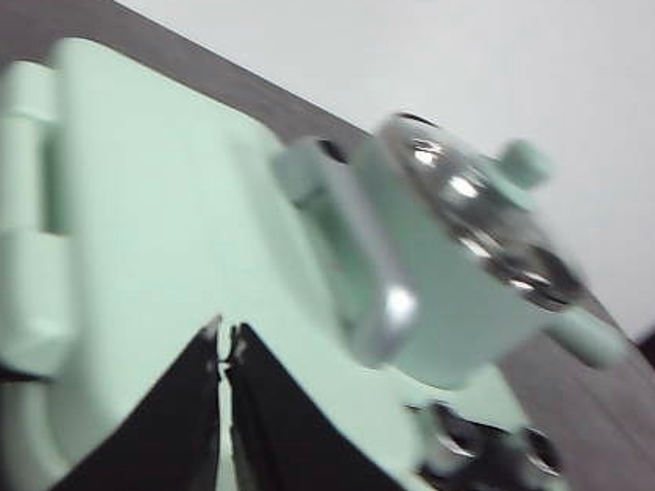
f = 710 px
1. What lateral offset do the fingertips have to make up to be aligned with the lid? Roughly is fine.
right: 0.16m
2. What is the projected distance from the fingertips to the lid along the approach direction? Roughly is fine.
0.29m
